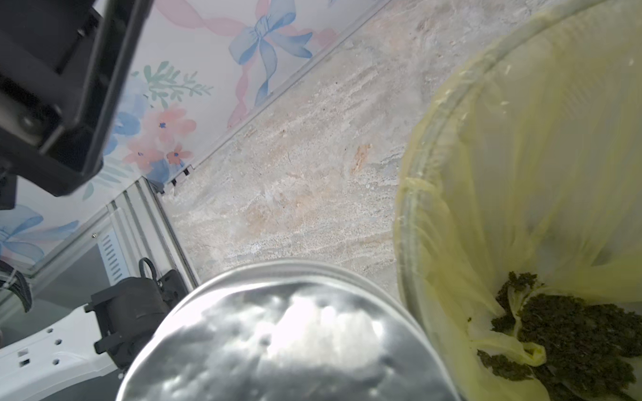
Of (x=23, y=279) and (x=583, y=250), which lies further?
(x=23, y=279)

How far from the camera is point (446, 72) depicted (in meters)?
0.53

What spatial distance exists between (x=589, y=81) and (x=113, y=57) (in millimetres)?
240

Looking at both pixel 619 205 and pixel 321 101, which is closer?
pixel 619 205

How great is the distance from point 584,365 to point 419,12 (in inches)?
21.34

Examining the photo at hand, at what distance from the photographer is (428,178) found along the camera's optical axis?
16.3 cm

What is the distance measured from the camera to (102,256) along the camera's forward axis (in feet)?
1.78

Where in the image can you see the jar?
(289, 395)

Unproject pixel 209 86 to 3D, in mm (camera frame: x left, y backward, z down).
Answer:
(203, -574, -190)

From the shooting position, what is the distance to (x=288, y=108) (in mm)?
577

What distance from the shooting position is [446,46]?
55.0 centimetres

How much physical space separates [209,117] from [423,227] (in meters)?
0.55

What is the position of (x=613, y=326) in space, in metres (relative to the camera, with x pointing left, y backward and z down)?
(-0.261, -0.302, 0.106)

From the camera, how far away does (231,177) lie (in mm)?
545

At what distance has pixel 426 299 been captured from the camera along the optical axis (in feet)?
0.45

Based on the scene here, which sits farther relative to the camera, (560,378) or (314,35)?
(314,35)

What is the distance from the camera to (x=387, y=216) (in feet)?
1.48

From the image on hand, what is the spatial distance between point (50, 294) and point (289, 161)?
0.49 m
